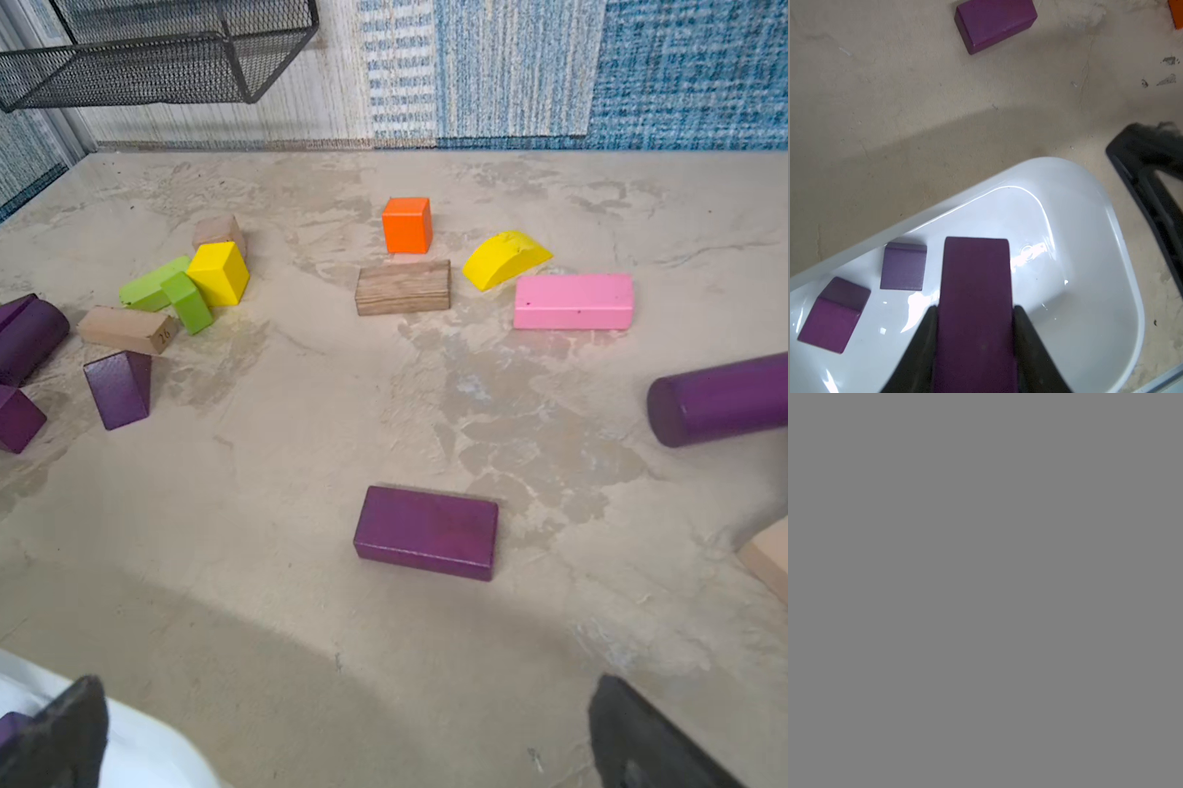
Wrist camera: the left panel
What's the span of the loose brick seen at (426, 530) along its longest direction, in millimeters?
approx. 59 mm
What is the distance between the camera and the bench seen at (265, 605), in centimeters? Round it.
approx. 22 cm
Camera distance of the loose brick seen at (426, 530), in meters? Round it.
approx. 0.21 m
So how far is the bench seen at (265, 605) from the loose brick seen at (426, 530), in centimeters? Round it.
approx. 8 cm
